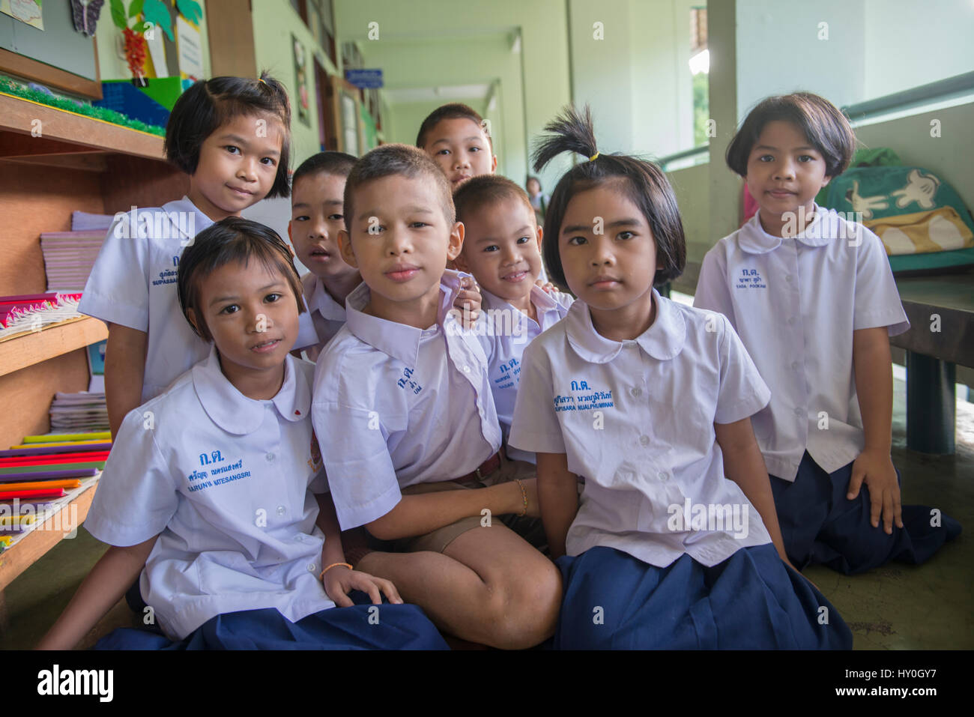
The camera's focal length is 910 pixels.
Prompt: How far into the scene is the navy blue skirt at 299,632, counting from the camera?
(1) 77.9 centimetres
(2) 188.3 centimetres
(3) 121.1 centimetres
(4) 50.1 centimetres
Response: (3) 121.1 centimetres

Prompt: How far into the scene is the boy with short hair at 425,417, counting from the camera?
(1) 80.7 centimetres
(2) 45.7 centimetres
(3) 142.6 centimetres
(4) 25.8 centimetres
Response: (3) 142.6 centimetres

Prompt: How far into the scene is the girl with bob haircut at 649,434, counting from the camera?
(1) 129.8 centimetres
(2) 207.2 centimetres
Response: (1) 129.8 centimetres

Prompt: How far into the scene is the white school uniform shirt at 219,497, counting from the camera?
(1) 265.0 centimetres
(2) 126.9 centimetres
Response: (2) 126.9 centimetres

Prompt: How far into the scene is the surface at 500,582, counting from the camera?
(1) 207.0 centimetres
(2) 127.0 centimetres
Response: (2) 127.0 centimetres

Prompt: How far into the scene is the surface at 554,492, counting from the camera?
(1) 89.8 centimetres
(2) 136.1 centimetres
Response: (2) 136.1 centimetres

